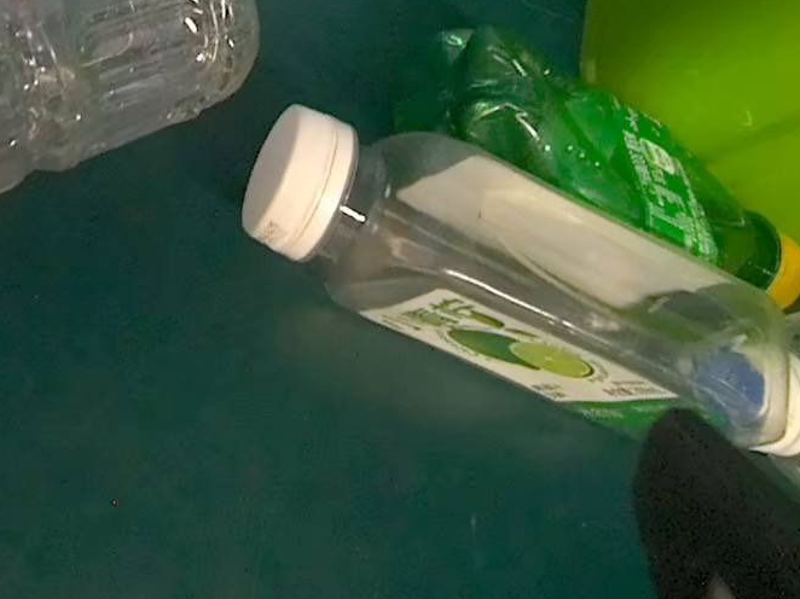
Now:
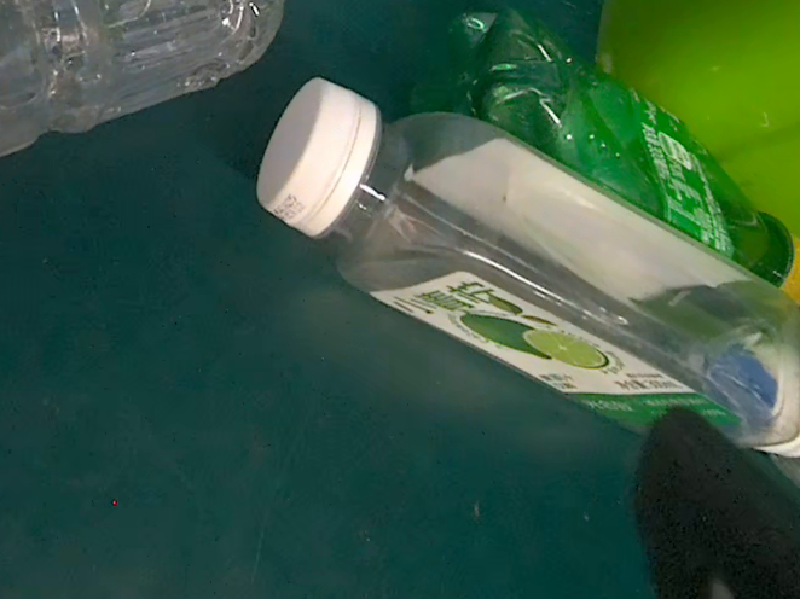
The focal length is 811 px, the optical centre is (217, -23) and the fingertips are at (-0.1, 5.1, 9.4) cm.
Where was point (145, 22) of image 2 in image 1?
[123, 59]
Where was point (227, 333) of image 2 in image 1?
[219, 359]
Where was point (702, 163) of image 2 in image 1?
[686, 166]
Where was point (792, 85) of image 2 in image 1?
[774, 82]
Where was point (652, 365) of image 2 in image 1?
[635, 372]
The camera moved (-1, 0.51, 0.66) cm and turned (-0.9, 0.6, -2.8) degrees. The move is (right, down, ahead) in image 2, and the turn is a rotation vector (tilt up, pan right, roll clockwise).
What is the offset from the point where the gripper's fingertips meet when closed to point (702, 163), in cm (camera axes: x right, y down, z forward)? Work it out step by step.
Same point in image 1: (686, 166)
Lens distortion: small
Without the rotation = (686, 166) rotated by (0.9, -0.6, 2.8) degrees = (664, 174)
Disparity in x = 664 - 702 = -38 px
Pixels from centre = 664 - 217 = 447 px
Depth = (focal length · move right - pixels from centre · move ahead) / disparity = (811 · (-1) - 447 · 0.66) / (-38) = (-811 - 295.02) / (-38) = -1106.02 / (-38) = 29.1 cm
Right of the camera ≈ 17.4 cm
Down from the camera ≈ 6.2 cm
From the fingertips = (right, down, depth) - fingertips = (17.4, 6.2, 29.1) - (-0.1, 5.1, 9.4) = (17.5, 1.1, 19.7) cm
Between the fingers? no
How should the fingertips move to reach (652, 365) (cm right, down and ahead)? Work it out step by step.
Same point in image 1: (635, 372)
Lens distortion: small
Without the rotation = (635, 372) rotated by (0.9, -0.6, 2.8) degrees = (602, 374)
Disparity in x = 602 - 652 = -50 px
Pixels from centre = 602 - 217 = 385 px
Depth = (focal length · move right - pixels from centre · move ahead) / disparity = (811 · (-1) - 385 · 0.66) / (-50) = (-811 - 254.1) / (-50) = -1065.1 / (-50) = 21.3 cm
Right of the camera ≈ 11.5 cm
Down from the camera ≈ 9.4 cm
From the fingertips = (right, down, depth) - fingertips = (11.5, 9.4, 21.3) - (-0.1, 5.1, 9.4) = (11.6, 4.3, 11.9) cm
Between the fingers? no
